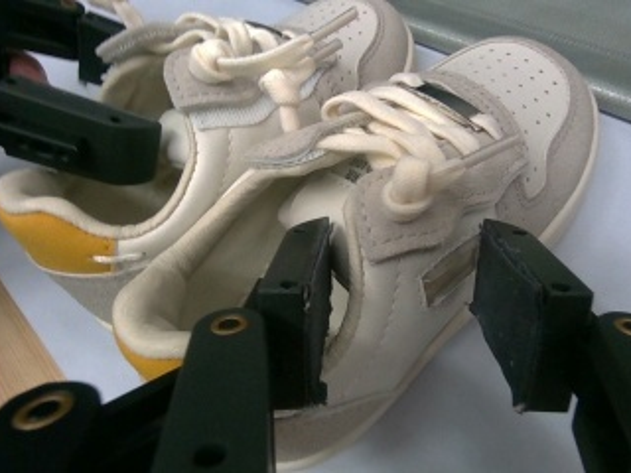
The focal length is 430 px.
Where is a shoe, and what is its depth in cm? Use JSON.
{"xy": [448, 148], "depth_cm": 9.8}
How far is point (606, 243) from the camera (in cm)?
13.9
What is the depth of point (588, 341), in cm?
6.4
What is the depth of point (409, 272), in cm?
8.9
